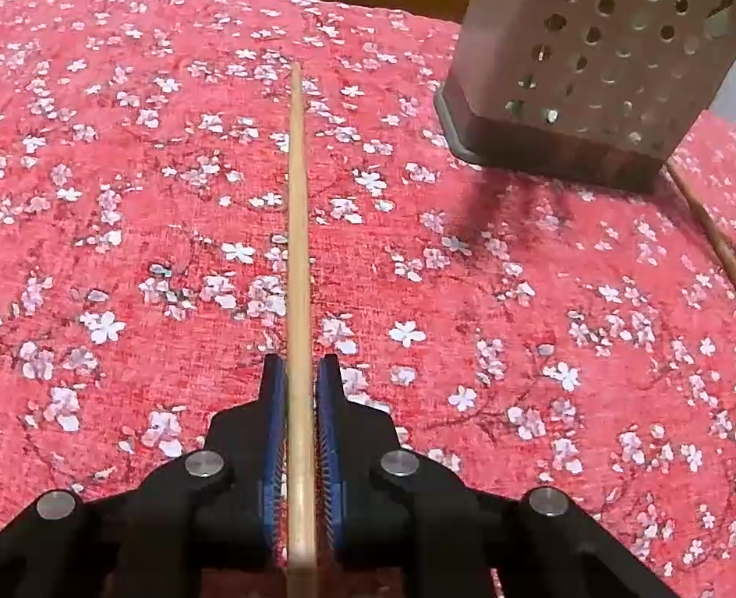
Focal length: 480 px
**Question:** Roughly how far is pixel (185, 525) from pixel (364, 416) in the actual scene?
**Answer:** 43 millimeters

**Question:** Would pixel (137, 387) be more than 93 millimeters from the camera in this shot? Return a boolean.
**Answer:** True

**Question:** Which one is deeper in the image, pixel (461, 1) or pixel (206, 107)?
**Answer:** Pixel (461, 1)

**Question:** Along the viewing direction, how far away is pixel (364, 416)?
**Answer:** 95 millimeters

